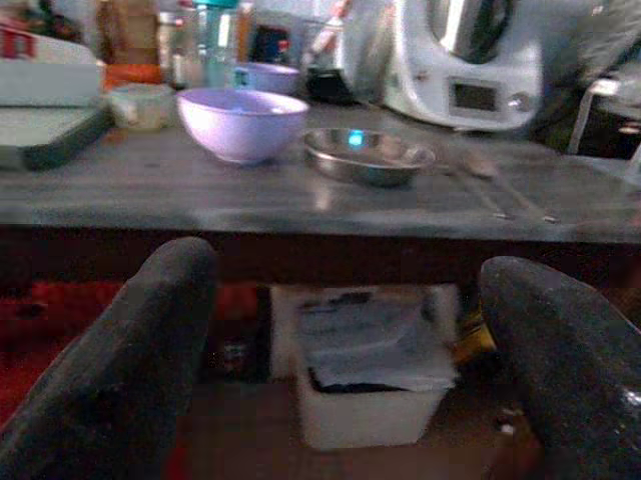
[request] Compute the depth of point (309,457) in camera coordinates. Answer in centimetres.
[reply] about 91.7 cm
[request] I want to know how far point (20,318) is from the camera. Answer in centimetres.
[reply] about 57.3 cm
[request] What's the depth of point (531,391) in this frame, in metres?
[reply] about 0.077 m
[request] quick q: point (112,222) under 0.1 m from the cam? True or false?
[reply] false
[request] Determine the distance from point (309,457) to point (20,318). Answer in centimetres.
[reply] about 64.9 cm
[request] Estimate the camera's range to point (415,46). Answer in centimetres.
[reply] about 76.1 cm
